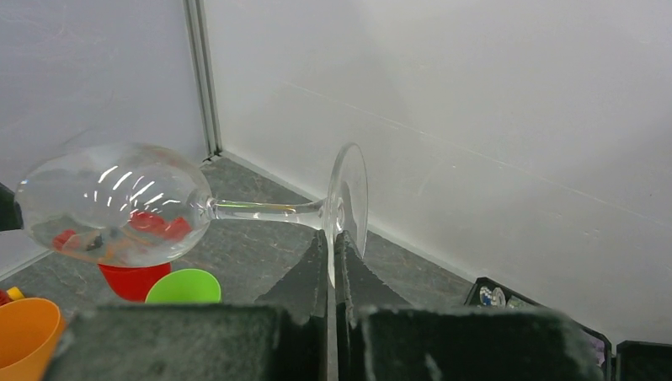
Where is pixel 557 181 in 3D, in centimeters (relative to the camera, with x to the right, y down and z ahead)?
(33.1, -1.3, 54.1)

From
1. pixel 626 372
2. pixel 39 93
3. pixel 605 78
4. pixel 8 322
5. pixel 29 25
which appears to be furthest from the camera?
pixel 39 93

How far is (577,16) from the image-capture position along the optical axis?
440 mm

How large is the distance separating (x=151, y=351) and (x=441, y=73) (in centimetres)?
59.5

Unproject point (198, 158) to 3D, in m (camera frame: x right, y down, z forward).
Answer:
(-0.364, -0.086, 0.963)

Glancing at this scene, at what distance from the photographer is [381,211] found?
0.765m

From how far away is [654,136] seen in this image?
0.451m

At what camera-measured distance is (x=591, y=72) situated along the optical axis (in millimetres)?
458

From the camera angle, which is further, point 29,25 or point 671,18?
point 29,25

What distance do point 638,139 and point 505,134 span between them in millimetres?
159

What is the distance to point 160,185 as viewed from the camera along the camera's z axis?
0.182m

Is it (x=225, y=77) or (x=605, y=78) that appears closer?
(x=605, y=78)

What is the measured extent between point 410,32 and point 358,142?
0.224 metres

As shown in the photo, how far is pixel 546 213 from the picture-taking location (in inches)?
22.53

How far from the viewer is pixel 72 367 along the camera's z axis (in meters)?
0.031

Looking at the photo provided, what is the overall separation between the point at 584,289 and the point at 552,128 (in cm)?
28.4

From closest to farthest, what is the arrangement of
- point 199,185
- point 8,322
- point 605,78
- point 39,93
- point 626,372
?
point 199,185
point 8,322
point 605,78
point 626,372
point 39,93

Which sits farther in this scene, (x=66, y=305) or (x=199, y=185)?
(x=66, y=305)

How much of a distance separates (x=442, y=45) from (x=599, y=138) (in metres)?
0.250

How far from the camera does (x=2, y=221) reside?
7.64 inches

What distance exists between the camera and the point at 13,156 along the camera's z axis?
2.018ft

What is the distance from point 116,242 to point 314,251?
11.8 centimetres

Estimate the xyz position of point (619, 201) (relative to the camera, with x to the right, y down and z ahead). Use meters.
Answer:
(0.399, 0.016, 0.506)
